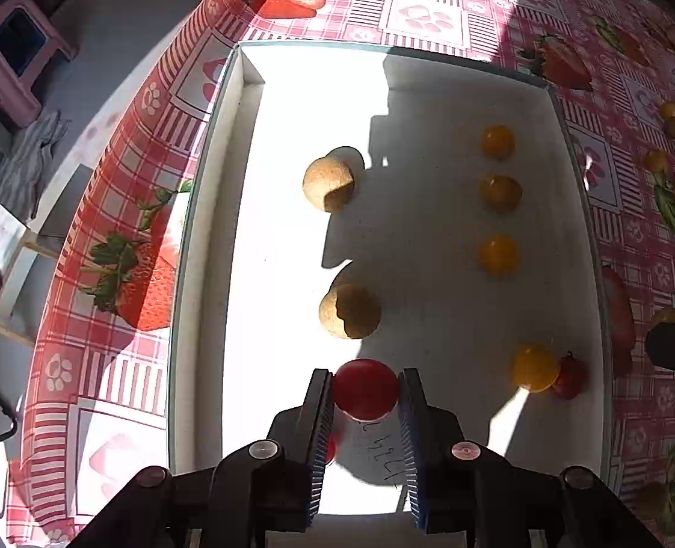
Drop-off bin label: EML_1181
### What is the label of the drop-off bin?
EML_1181

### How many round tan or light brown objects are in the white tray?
Two

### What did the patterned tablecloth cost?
Can't tell from the photo

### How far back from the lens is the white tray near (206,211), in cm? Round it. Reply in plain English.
The white tray near (206,211) has a depth from the camera of 19 cm.

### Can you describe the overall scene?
A black two-fingered gripper is positioned around a shiny red round object over a shallow white tray. Other small round objects in orange, yellow, tan and red are spread across the tray, which sits on a pink and red cloth printed with strawberries and paw prints. Bright light casts strong shadows across it all.

